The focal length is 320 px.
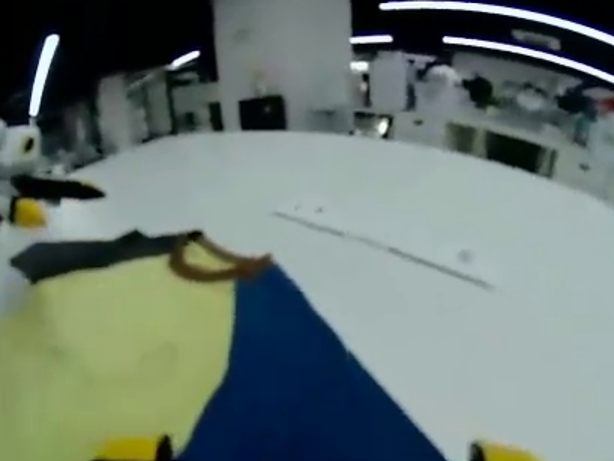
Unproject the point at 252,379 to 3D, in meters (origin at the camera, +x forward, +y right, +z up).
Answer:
(0.181, -0.035, -0.093)

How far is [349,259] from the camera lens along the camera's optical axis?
1.039ft

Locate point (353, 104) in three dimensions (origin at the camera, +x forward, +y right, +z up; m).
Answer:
(2.435, 0.368, 1.053)

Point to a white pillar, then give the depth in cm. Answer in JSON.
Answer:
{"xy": [282, 35], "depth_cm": 235.3}

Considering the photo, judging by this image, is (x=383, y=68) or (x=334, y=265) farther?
(x=383, y=68)

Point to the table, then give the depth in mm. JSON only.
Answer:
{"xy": [571, 343], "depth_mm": 182}

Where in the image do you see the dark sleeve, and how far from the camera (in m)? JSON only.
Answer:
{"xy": [66, 257], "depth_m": 0.384}

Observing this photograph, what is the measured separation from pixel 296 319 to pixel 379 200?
0.916ft

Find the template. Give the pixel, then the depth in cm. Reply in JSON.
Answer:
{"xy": [398, 250], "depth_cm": 32.4}

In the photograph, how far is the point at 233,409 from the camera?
159mm

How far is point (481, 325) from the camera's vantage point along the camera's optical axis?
215 mm

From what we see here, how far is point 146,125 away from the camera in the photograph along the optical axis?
4.93 m

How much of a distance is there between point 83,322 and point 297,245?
24.2cm

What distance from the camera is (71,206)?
666mm

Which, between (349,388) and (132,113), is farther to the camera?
(132,113)

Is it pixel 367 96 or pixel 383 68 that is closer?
pixel 383 68

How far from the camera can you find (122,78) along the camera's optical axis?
4.32m

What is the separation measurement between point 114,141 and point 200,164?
5.08 m

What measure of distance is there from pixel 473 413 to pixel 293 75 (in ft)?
9.13

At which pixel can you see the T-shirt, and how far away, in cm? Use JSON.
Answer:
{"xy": [90, 359], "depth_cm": 19.7}

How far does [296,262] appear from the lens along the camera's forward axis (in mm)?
316

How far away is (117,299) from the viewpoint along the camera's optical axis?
10.68 inches
